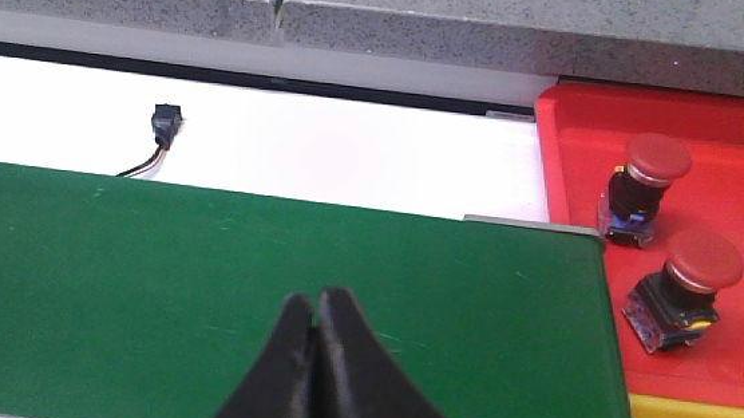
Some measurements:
What is the separation between the fingertips and the red button at pixel (704, 260)?
Options: 0.314 m | 0.161 m
0.314 m
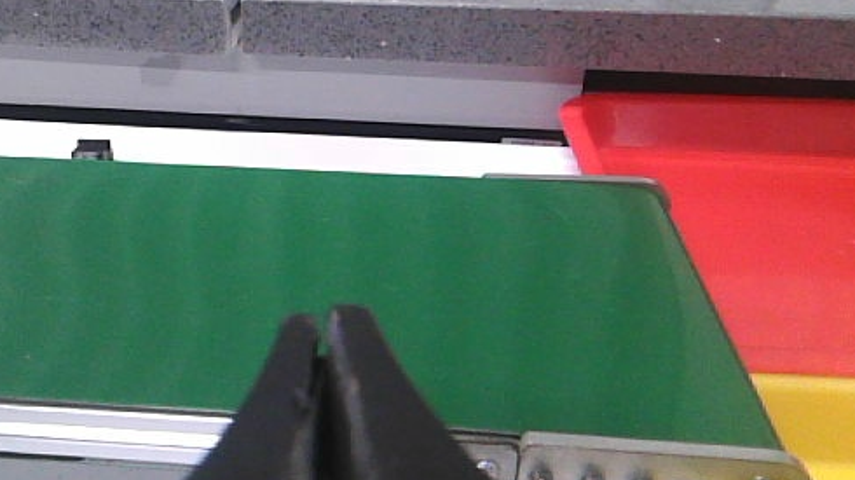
What is the separation between the fingertips and the yellow tray at pixel (829, 418)?
Options: 0.289 m | 0.194 m | 0.131 m
0.289 m
